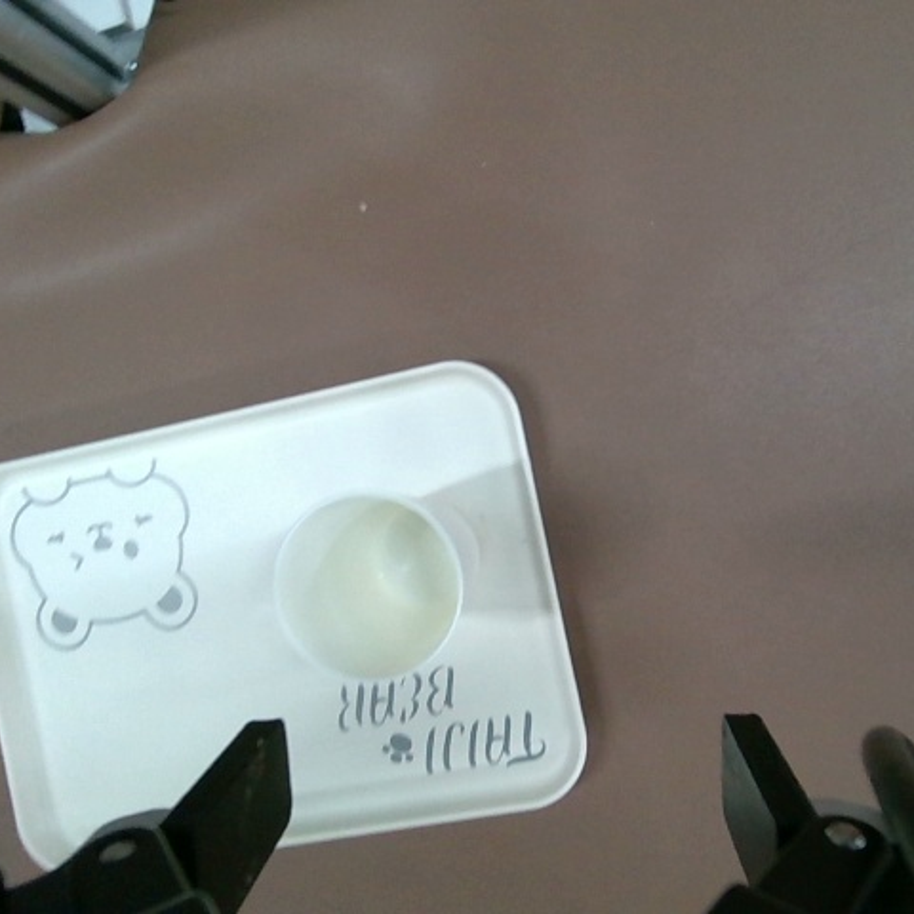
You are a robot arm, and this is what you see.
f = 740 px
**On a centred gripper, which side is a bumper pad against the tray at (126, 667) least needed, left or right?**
Right

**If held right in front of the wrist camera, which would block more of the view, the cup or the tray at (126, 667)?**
The tray

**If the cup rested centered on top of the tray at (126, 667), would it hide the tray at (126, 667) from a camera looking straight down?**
No

